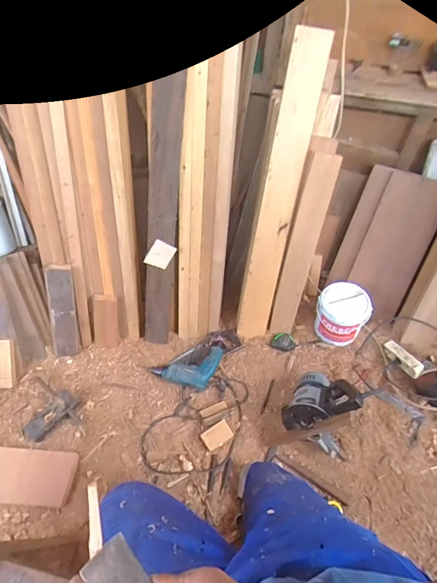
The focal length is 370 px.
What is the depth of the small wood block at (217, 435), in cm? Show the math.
Endpoints: (204, 445), (230, 427)
Real size ~ 10.4 cm
Size in the image = sqrt((230 - 204)**2 + (445 - 427)**2) = 32 px
Depth = focal length * real size / size in the image = 370 * 10.4 / 32 = 120.2 cm
